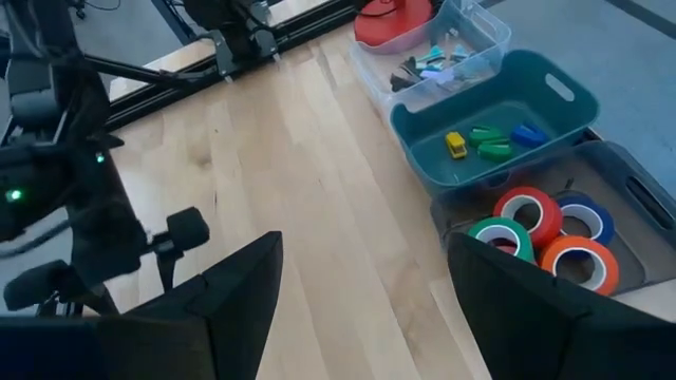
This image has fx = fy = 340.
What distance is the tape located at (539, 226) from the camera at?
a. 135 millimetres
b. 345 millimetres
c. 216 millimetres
b
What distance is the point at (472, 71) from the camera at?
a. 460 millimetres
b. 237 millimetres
a
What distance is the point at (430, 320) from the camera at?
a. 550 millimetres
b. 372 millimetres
b
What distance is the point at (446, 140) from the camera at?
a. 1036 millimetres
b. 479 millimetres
b
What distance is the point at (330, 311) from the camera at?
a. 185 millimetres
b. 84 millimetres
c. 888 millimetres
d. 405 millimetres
d
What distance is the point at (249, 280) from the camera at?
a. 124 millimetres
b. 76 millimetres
b
